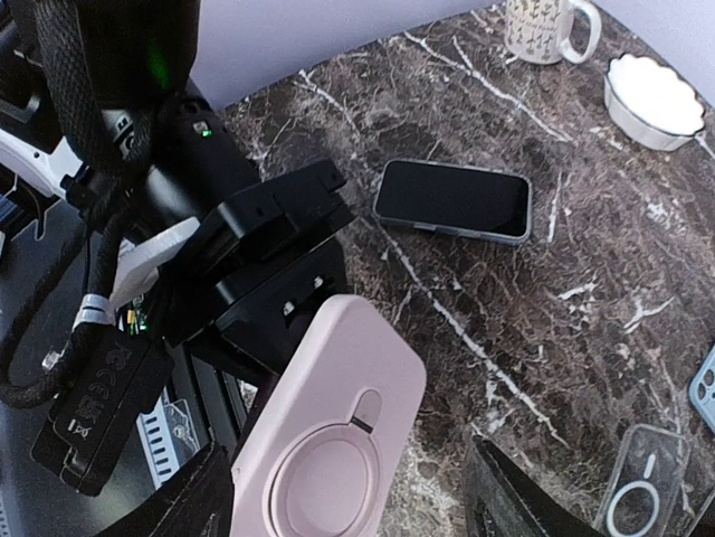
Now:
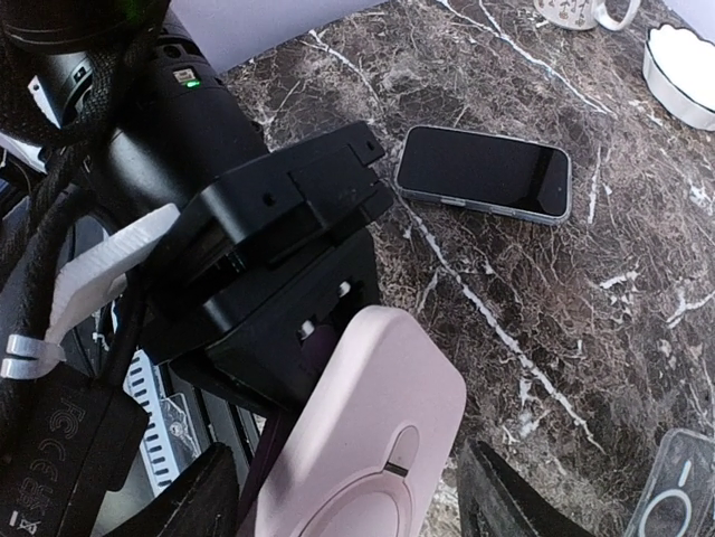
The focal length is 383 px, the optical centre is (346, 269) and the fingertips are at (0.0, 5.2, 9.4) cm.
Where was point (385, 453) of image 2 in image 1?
[350, 408]
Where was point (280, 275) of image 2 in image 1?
[270, 268]
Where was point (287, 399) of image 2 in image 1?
[275, 363]
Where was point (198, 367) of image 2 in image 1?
[208, 342]
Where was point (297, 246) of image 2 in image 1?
[281, 247]
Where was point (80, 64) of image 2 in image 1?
[123, 116]
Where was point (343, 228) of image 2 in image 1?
[316, 236]
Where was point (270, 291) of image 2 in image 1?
[262, 278]
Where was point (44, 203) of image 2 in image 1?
[98, 215]
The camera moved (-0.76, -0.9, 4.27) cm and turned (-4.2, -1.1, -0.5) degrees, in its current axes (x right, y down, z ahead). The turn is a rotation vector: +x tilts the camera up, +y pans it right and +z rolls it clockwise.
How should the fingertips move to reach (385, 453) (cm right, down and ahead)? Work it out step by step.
In image 1: (350, 408)
Lens distortion: too large to triangulate
Estimated depth ≈ 10.6 cm
Right of the camera ≈ 1.2 cm
Down from the camera ≈ 5.5 cm
Offset = (right, down, depth) - fingertips = (1.2, 5.5, 10.6) - (0.0, 5.2, 9.4) = (1.2, 0.3, 1.2) cm
Between the fingers? maybe
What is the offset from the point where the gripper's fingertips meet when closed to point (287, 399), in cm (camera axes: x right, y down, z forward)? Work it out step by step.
In image 1: (275, 363)
Lens distortion: small
Corrected for the turn = (275, 363) rotated by (4.2, 1.1, 0.5) degrees = (283, 333)
Shift in y = 333 - 399 = -66 px
Pixels from centre = 333 - 269 = 64 px
Depth = (focal length * move down - pixels from centre * move ahead) / shift = (383 * (-0.9) - 64 * 4.27) / (-66) = (-344.7 - 273.28) / (-66) = -617.98 / (-66) = 9.4 cm
Right of the camera = (x - centre x) * depth / focal length = (287 - 346) * 9.4 / 383 = -1.4 cm
Down from the camera = (y - centre y) * depth / focal length = (399 - 269) * 9.4 / 383 = 3.2 cm
Offset = (right, down, depth) - fingertips = (-1.4, 3.2, 9.4) - (0.0, 5.2, 9.4) = (-1.4, -2.0, 0.0) cm
Between the fingers? maybe
